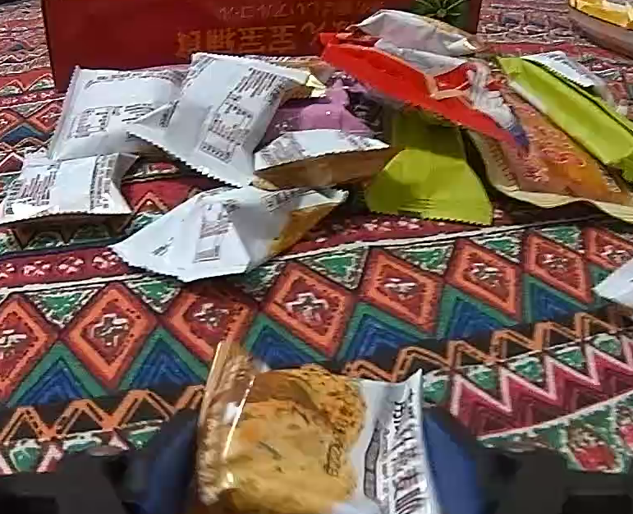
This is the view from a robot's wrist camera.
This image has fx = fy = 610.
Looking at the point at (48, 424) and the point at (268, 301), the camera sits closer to the point at (48, 424).
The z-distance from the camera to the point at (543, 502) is 8.1 cm.
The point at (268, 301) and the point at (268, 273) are 1.7 cm apart.
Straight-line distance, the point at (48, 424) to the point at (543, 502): 14.4 cm.
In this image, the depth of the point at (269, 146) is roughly 26.8 cm.
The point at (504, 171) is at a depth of 29.2 cm.
